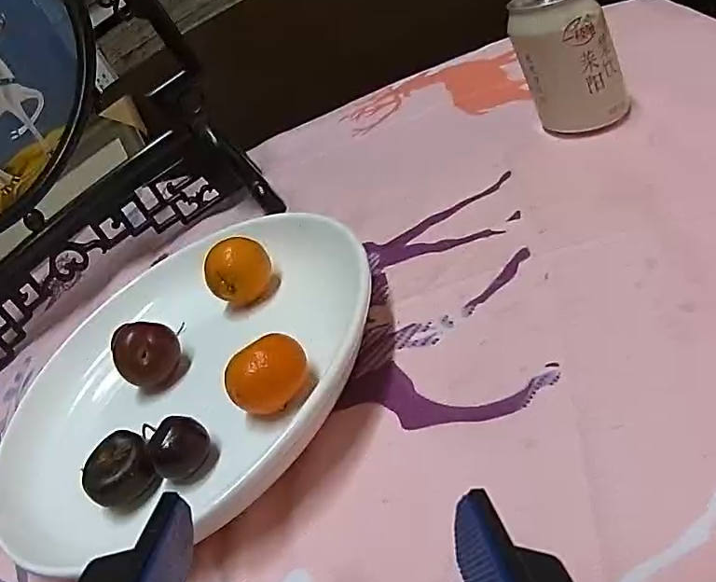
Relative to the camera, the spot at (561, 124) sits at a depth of 34 centimetres.
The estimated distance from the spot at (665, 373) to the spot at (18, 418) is 37 centimetres.
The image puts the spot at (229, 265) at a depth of 33 centimetres.
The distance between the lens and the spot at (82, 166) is 120 centimetres.
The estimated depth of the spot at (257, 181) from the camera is 47 centimetres.
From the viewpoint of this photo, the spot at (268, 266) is 34 centimetres away.
